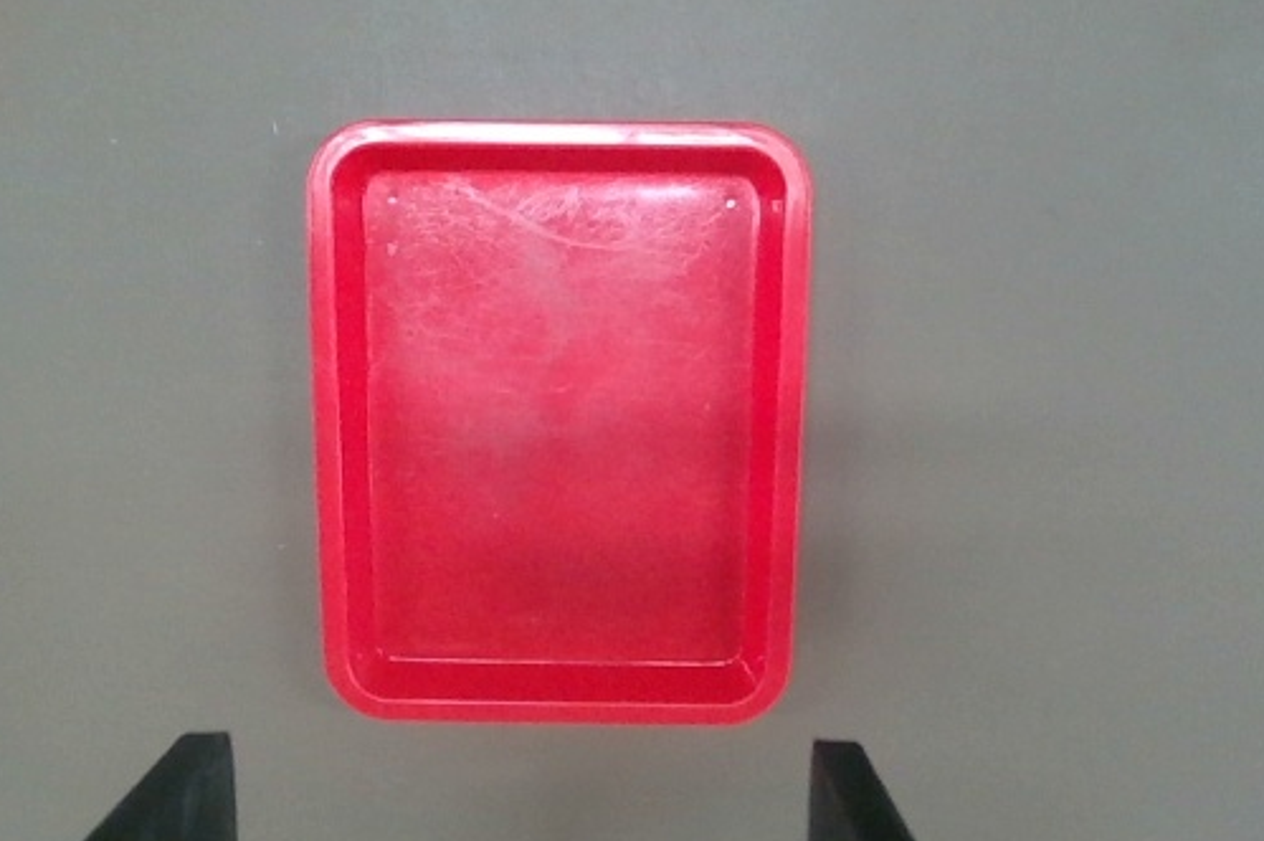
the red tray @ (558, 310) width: 26.5 centimeters.
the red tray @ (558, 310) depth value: 55.4 centimeters.
